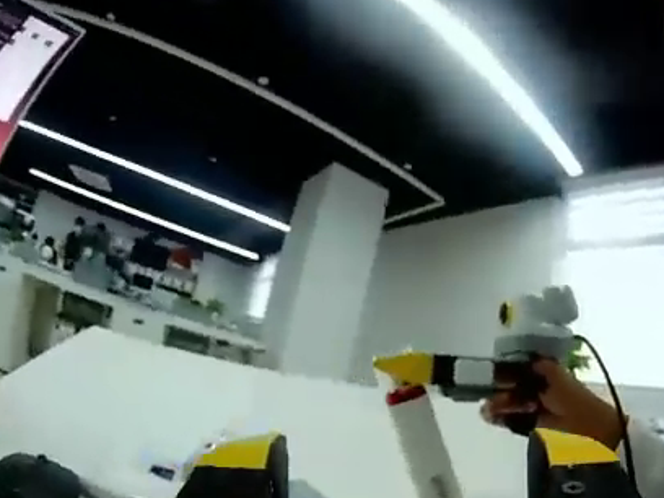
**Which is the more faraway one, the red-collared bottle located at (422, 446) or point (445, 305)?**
That's point (445, 305).

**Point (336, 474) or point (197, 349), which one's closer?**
It looks like point (336, 474) is nearer.

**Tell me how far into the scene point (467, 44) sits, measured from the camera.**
Approximately 1.58 meters.

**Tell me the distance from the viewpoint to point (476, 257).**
It's roughly 3.29 meters from the lens.

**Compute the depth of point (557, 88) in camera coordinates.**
1.89 meters or so.

